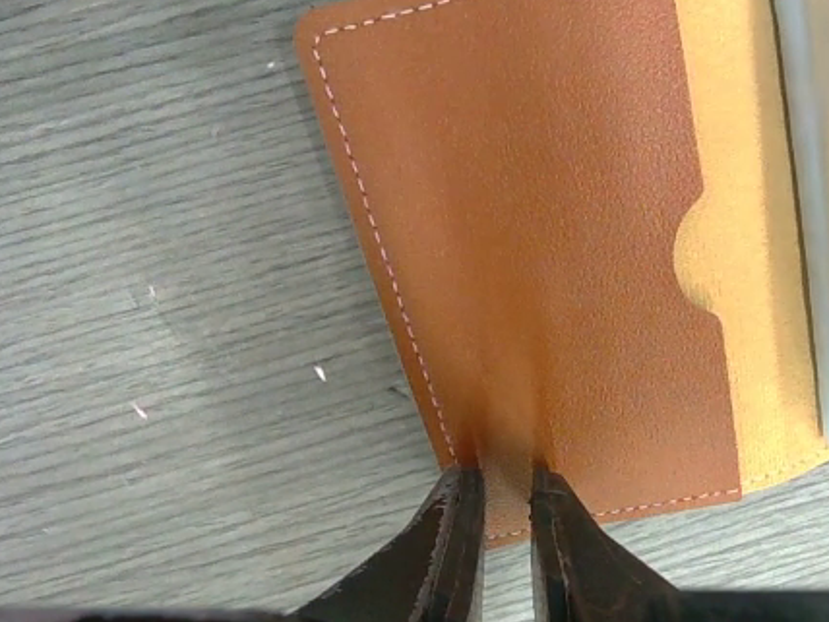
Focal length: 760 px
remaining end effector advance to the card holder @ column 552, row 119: 33 millimetres.
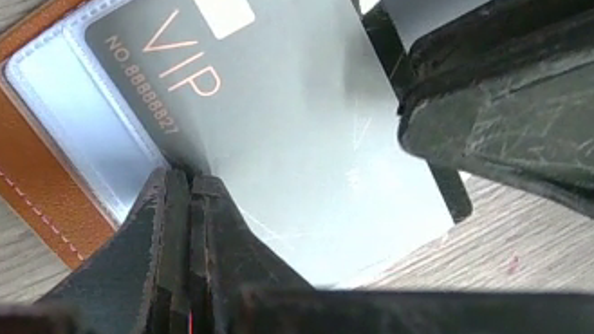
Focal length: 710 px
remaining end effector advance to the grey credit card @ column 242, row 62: 17 millimetres.
